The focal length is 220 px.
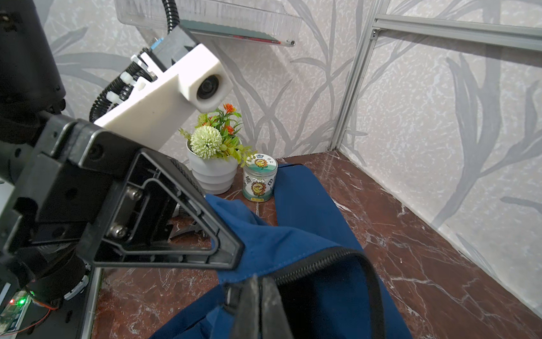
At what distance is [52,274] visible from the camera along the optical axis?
27.2 cm

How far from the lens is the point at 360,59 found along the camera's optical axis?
2.277 feet

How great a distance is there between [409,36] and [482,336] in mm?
614

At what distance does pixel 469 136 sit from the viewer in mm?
509

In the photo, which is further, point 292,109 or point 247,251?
point 292,109

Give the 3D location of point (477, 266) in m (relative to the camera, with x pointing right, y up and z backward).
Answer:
(0.434, -0.191, -0.489)

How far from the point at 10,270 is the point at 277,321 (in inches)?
13.14

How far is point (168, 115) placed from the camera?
0.472ft

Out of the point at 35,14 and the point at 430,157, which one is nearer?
the point at 35,14

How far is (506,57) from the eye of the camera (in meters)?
0.442

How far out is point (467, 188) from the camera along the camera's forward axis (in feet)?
1.726

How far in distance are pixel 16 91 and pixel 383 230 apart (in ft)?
2.003

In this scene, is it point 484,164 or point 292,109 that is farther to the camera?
point 292,109

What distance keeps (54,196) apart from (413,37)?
0.750 m

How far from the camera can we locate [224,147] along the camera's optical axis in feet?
1.443

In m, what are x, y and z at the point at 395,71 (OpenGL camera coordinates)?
(0.351, 0.262, -0.628)

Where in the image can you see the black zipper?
[323,262]

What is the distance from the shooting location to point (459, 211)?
1.786 ft
